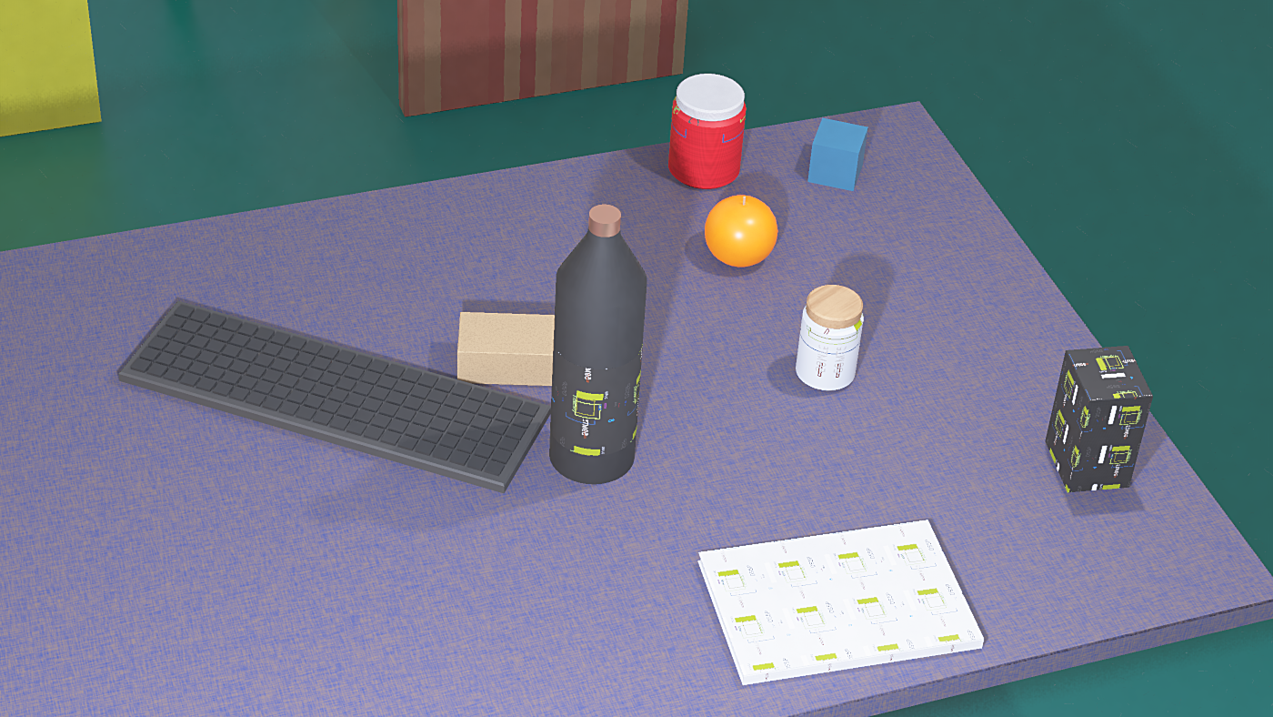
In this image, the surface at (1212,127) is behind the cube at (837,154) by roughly 1.45 m.
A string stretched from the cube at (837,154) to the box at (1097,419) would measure 0.55 m.
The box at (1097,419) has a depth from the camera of 2.36 m.
